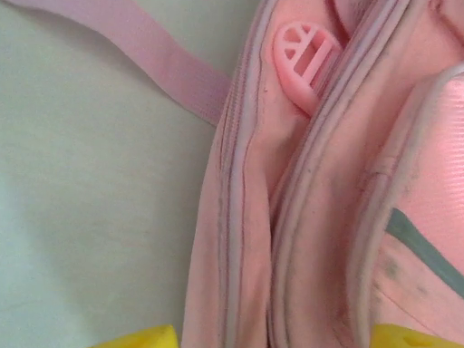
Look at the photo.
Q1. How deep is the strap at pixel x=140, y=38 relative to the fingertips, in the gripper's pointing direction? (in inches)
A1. 4.2

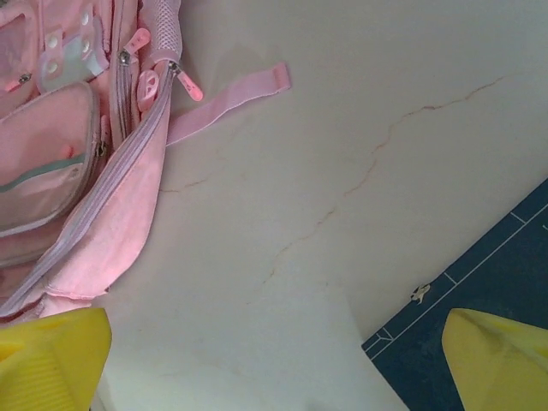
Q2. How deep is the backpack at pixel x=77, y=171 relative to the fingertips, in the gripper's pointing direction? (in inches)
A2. 8.5

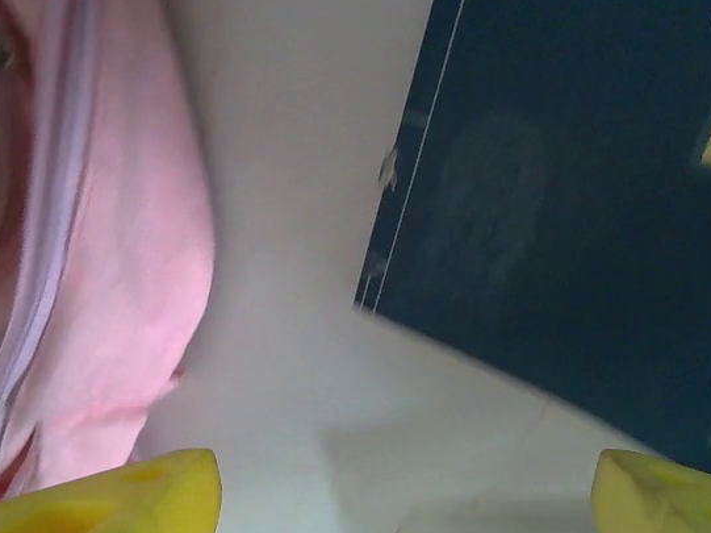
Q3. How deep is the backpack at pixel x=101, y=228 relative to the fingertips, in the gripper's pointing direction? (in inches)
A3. 3.4

